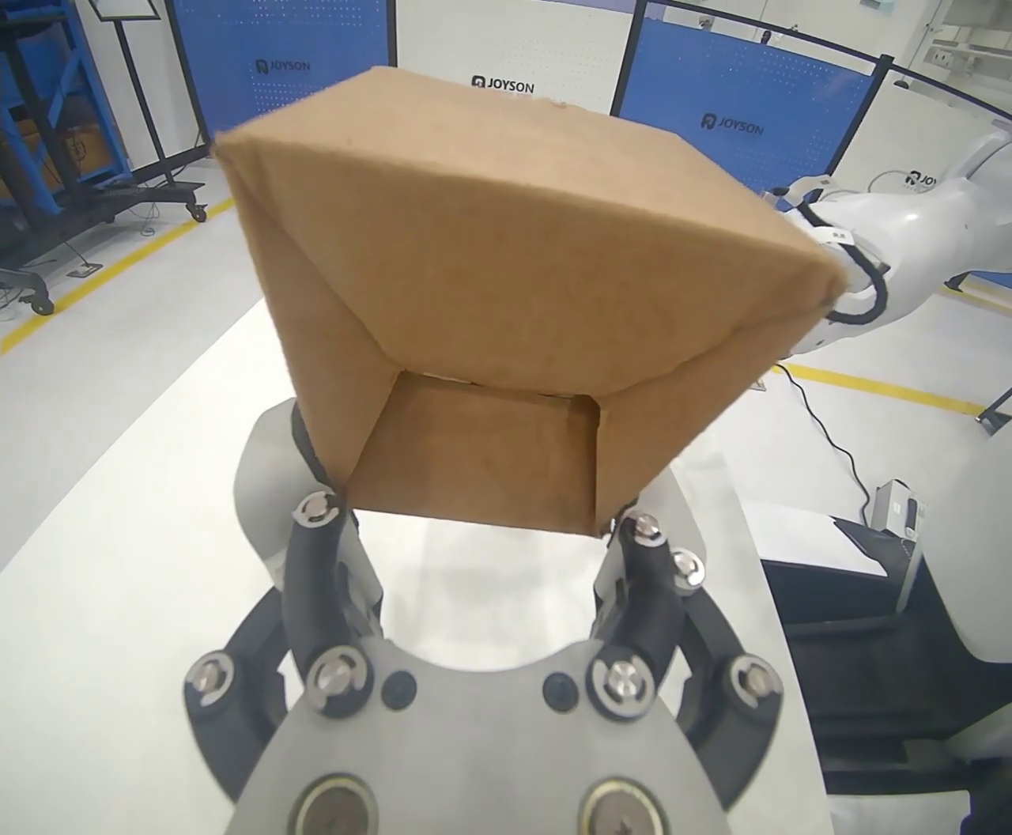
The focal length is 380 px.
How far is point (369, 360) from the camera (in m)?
0.072
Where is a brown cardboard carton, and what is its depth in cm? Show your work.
Position in the image: (515, 303)
Endpoints: (255, 263), (767, 369)
Apparent size = sqrt((767 - 255)^2 + (369 - 263)^2) = 523 px
Real size ≈ 8.2 cm
Depth = focal length * real size / apparent size = 380 * 8.2 / 523 = 6.0 cm
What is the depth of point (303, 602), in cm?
7.0
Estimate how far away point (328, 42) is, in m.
2.239
